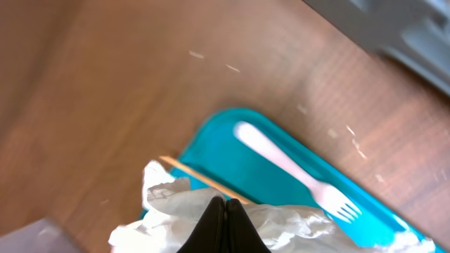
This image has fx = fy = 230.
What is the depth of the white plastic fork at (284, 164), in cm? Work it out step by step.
Real size ≈ 16.4 cm
Opposite edges: (235, 127), (355, 218)
Size in the image = √((355 - 235)² + (218 - 127)²) = 151 px
Distance = focal length · real size / size in the image = 230 · 16.4 / 151 = 25.0 cm
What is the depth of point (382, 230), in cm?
24.0
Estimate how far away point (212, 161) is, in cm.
27.4
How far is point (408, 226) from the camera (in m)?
0.23
